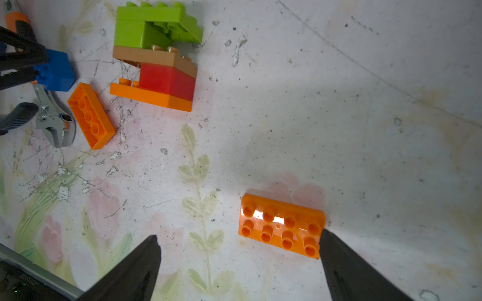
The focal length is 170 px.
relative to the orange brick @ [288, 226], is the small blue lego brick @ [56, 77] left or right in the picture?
left
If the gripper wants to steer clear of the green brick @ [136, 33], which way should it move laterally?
right
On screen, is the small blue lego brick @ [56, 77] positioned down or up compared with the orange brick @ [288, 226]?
up
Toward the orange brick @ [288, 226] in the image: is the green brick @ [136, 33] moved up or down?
down
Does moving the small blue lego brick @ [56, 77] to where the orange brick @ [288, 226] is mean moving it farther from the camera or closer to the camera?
closer
